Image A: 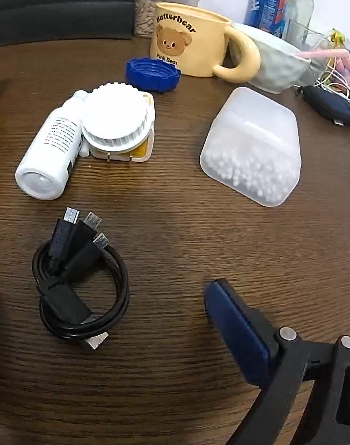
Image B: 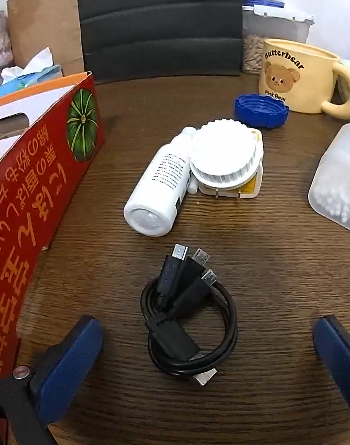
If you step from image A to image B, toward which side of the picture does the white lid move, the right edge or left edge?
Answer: right edge
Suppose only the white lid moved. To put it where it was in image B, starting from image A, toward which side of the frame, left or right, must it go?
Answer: right
